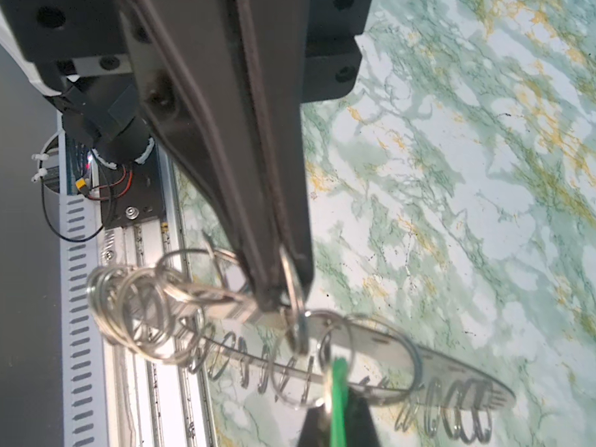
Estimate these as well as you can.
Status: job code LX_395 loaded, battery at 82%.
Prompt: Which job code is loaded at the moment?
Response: The loaded job code is LX_395.

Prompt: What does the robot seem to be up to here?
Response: It seems to be handling or reaching for shiny metal rings on a strip above a marbled surface.

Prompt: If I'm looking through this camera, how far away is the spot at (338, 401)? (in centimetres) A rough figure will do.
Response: 9cm

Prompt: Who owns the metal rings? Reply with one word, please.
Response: Unknown

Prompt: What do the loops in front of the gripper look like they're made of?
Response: They look like they're made of shiny, silvery metal.

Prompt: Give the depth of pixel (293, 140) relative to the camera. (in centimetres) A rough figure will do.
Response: 9cm

